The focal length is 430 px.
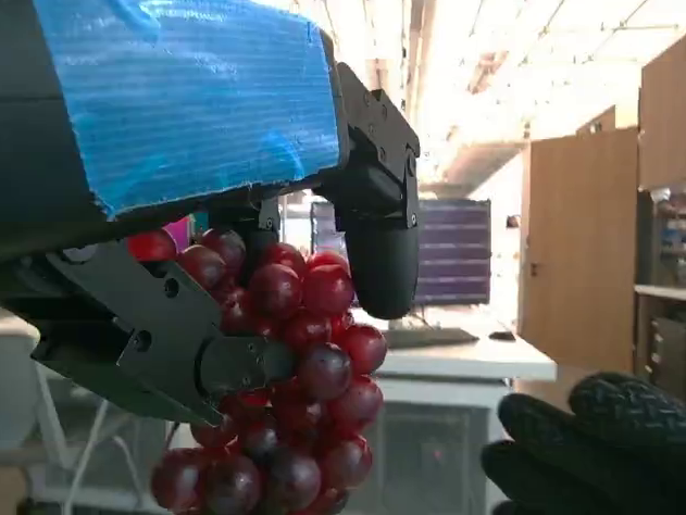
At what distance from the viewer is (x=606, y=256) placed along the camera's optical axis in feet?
12.739

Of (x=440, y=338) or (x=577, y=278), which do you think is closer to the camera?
(x=440, y=338)

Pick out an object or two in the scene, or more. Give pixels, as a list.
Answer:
- grapes (324, 372)

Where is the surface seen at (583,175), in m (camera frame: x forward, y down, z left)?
(3.978, -0.767, -2.246)

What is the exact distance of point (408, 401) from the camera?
1.231 m

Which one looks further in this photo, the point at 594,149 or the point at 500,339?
the point at 594,149

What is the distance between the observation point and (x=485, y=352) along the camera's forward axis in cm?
127.7

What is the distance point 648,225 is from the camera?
3.683 metres

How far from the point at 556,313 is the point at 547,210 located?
1.022 metres

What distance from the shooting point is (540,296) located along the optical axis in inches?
168.51

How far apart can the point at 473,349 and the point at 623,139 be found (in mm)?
3478

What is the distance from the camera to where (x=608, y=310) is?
3888 millimetres

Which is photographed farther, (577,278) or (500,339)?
(577,278)

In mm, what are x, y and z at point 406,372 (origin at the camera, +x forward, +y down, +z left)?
(1211, 326, -179)

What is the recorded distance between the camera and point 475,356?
1231 millimetres

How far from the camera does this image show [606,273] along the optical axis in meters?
3.889

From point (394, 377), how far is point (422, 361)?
0.096m

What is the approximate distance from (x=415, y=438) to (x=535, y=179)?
12.132 feet
